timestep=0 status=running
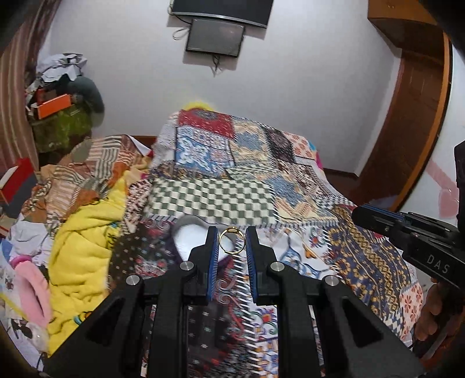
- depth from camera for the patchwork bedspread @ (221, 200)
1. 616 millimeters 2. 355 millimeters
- 2.
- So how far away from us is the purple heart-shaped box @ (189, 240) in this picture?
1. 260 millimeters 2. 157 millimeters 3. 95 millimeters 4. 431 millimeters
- 1.
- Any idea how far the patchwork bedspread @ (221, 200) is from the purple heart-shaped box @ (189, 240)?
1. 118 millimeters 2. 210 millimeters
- 1.
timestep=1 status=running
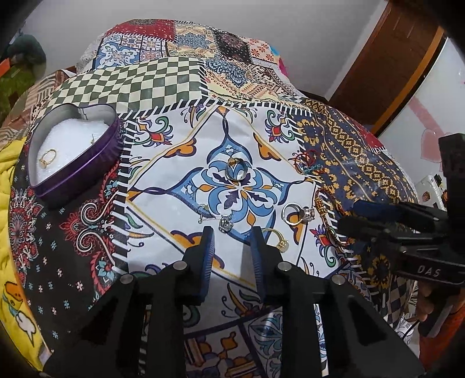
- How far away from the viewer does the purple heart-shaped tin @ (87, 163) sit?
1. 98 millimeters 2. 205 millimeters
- 1.
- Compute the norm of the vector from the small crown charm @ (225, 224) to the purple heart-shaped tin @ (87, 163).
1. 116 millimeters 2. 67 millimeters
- 1.
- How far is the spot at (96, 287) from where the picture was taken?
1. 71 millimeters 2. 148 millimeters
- 1.
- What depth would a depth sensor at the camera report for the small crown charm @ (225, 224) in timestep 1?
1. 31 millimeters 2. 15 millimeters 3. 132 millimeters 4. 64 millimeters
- 3.
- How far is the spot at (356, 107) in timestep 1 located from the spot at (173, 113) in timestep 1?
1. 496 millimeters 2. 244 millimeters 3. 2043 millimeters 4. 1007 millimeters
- 3.
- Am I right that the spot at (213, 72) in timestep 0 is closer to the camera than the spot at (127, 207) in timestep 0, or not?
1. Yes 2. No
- 2.
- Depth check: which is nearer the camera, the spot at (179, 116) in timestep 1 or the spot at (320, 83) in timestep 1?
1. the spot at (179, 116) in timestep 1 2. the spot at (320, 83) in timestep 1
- 1.
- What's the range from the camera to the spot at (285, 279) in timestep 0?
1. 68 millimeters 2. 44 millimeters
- 1.
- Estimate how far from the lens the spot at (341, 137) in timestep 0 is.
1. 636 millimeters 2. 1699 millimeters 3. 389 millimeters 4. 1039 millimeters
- 2.
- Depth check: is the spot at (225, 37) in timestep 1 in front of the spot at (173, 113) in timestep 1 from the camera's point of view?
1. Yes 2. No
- 2.
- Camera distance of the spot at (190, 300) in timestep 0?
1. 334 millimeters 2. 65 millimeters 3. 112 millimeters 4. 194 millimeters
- 2.
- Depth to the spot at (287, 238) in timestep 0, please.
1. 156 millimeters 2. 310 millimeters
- 2.
